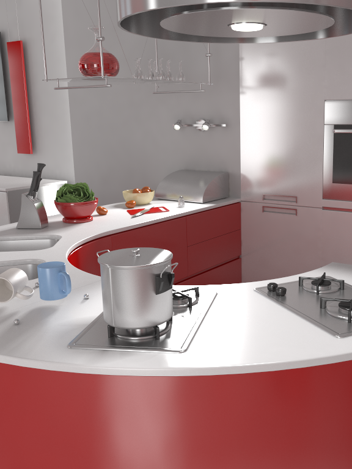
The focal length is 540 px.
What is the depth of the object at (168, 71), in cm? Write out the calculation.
Opposite edges: (168, 60), (171, 80)
Physical span ≈ 13.1 cm
Span in the image = sqrt((171 - 168)^2 + (80 - 60)^2) = 20 px
Distance from the camera = focal length * physical span / span in the image = 540 * 13.1 / 20 = 353.7 cm
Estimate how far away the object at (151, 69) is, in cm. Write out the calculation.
Opposite edges: (155, 60), (149, 80)
Physical span ≈ 13.0 cm
Span in the image = sqrt((155 - 149)^2 + (80 - 60)^2) = 21 px
Distance from the camera = focal length * physical span / span in the image = 540 * 13.0 / 21 = 334.3 cm
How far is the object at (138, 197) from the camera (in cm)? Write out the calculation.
Opposite edges: (123, 195), (154, 196)
Physical span ≈ 20.1 cm
Span in the image = sqrt((154 - 123)^2 + (196 - 195)^2) = 31 px
Distance from the camera = focal length * physical span / span in the image = 540 * 20.1 / 31 = 350.1 cm
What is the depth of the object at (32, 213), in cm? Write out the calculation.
Opposite edges: (26, 193), (26, 228)
Physical span ≈ 18.2 cm
Span in the image = 228 - 193 = 35 px
Distance from the camera = focal length * physical span / span in the image = 540 * 18.2 / 35 = 280.8 cm
